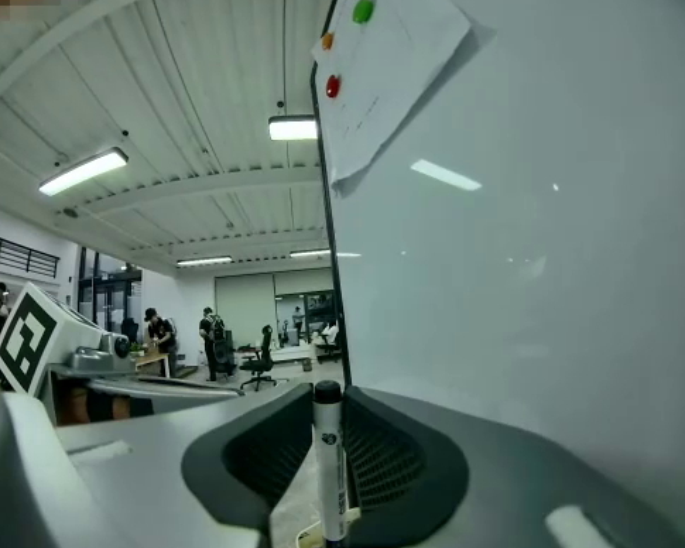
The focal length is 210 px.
Out of the surface at (164, 156) and the surface at (204, 267), closest to the camera is the surface at (164, 156).
Seen from the camera, the surface at (349, 182) lies at a depth of 0.21 m.
Relative to the camera, the surface at (343, 356) sits at a depth of 0.27 m.
Relative to the camera, the surface at (293, 120) sits at a depth of 1.31 m.
In this image, the depth of the surface at (334, 393) is roughly 0.10 m.
The range from the camera to the surface at (311, 219) is 3.71 m.
The straight-line distance between the surface at (204, 267) and the surface at (311, 219) is 2.62 m.
